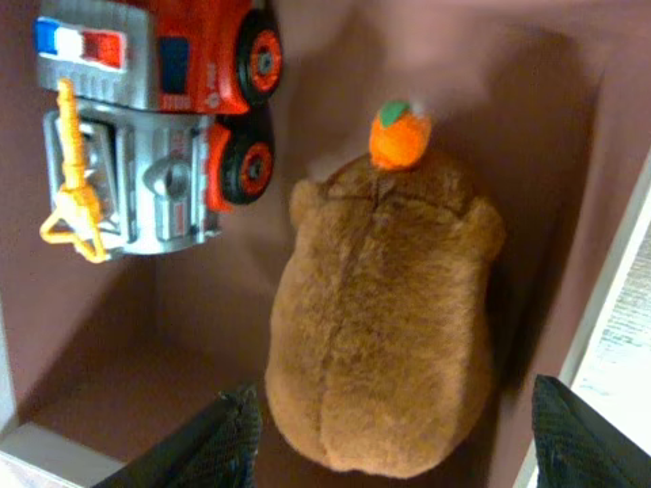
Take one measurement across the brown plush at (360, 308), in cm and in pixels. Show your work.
Real span ≈ 6.6 cm
Edges: (276, 300), (484, 320)
Span in the image = √((484 - 276)² + (320 - 300)²) = 209 px
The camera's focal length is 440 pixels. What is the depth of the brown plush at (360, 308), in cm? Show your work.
Distance from the camera = focal length · real span / span in the image = 440 · 6.6 / 209 = 13.9 cm
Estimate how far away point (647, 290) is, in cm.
18.1
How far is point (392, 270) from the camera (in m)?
0.132
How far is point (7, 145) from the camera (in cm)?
14.9
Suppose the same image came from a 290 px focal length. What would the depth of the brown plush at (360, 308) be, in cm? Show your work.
Distance from the camera = focal length · real span / span in the image = 290 · 6.6 / 209 = 9.2 cm
